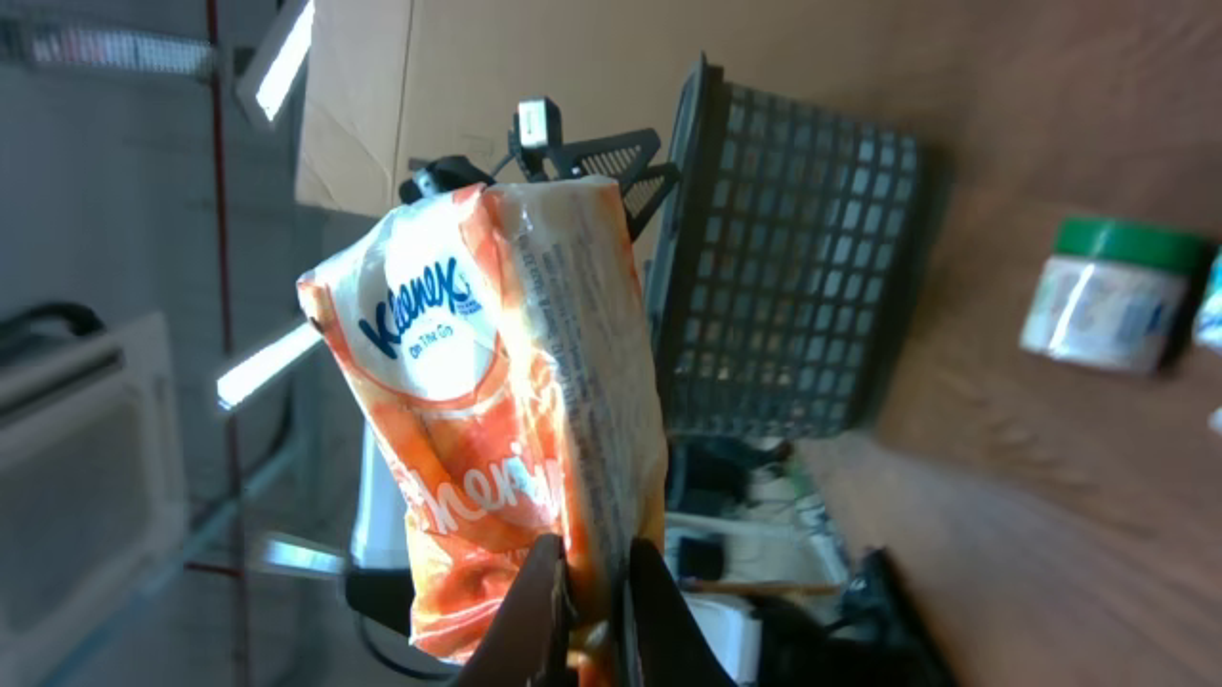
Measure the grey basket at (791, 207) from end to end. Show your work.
True span ≈ 35.8 cm
Opposite edges: (722, 433), (810, 105)
Span in pixels = √((810 - 722)² + (433 - 105)²) = 340 px
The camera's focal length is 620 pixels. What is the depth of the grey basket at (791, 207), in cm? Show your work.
Depth = focal length × true span / span in pixels = 620 × 35.8 / 340 = 65.3 cm
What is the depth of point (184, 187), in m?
2.96
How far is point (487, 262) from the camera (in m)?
0.08
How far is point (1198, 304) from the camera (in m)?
0.34
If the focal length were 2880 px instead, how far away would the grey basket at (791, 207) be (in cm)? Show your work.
Depth = focal length × true span / span in pixels = 2880 × 35.8 / 340 = 303.2 cm
